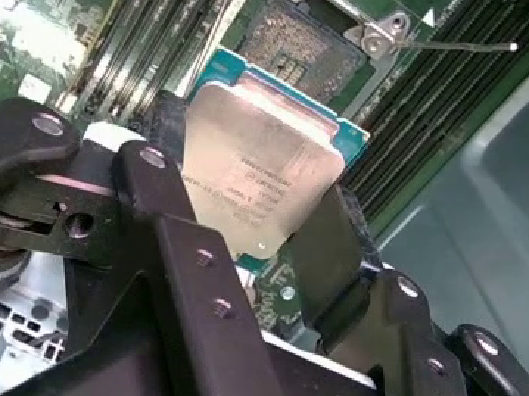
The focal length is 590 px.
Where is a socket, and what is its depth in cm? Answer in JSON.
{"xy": [302, 28], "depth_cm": 25.3}
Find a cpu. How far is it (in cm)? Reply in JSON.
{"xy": [258, 162], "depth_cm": 14.6}
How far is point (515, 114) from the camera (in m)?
0.263
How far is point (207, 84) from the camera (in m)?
0.137
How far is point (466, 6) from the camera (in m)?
0.243
